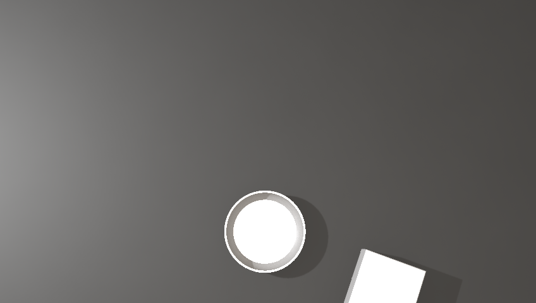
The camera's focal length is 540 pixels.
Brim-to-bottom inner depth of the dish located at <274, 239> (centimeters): 1.0
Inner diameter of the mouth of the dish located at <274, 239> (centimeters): 5.8
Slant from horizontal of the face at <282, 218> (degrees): 0
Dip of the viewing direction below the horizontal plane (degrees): 81
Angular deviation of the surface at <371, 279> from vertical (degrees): 90
